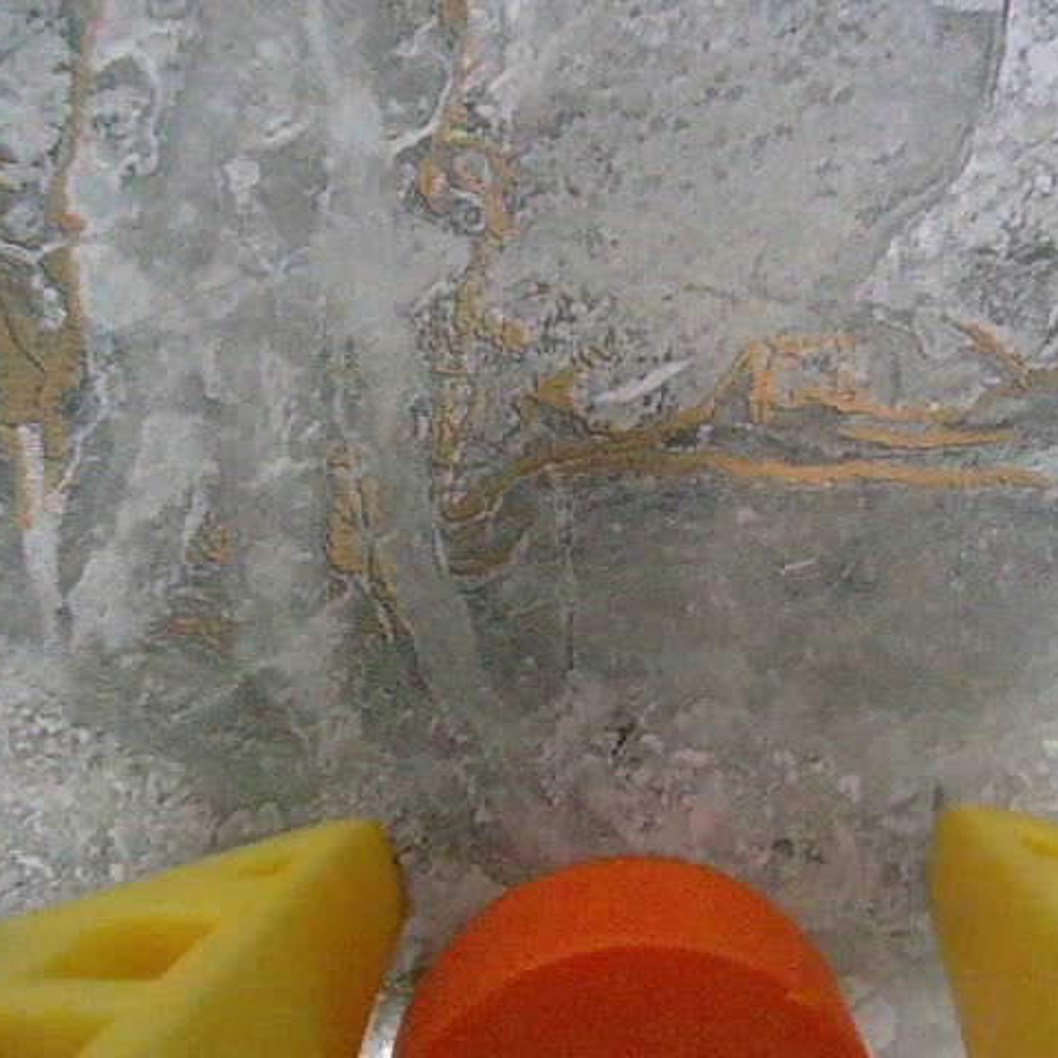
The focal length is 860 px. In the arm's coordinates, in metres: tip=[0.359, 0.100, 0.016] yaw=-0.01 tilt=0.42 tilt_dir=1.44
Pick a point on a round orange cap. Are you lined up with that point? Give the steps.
Round orange cap: pixel (627, 970)
Spot straight below the gripper: (656, 855)
Gap right in the image: about -0.004 m
Gap up in the image: about -0.004 m
Image right, in the arm's axes = (cos(yaw), sin(yaw)) = (cos(-0.01), sin(-0.01)) = (1.000, -0.010)
Image up, in the arm's axes = (-sin(yaw), cos(yaw)) = (0.010, 1.000)
Move = gap right * image right + gap up * image up = -0.004 * (1.000, -0.010) + (-0.004) * (0.010, 1.000) = (-0.004, -0.004) m
Target = tip + move = (0.359, 0.100) + (-0.004, -0.004) = (0.355, 0.096) m
Distance to move = sqrt((-0.004)^2 + (-0.004)^2) = 0.006 m
Lined up (within 0.02 m)? 0.006 < 0.02, so yes
